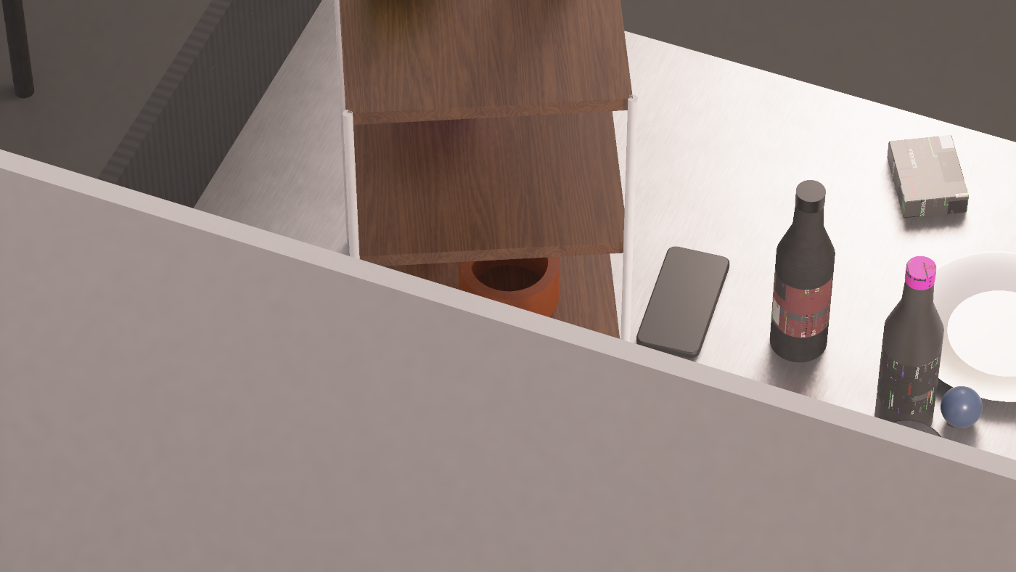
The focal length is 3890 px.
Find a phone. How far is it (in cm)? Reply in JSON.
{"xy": [683, 302], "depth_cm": 408.0}
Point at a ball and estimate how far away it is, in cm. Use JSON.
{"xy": [961, 406], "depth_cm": 394.8}
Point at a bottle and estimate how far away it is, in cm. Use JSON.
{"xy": [911, 349], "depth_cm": 386.5}
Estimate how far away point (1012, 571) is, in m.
3.288
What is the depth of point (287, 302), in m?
3.410
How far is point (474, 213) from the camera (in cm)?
363.6
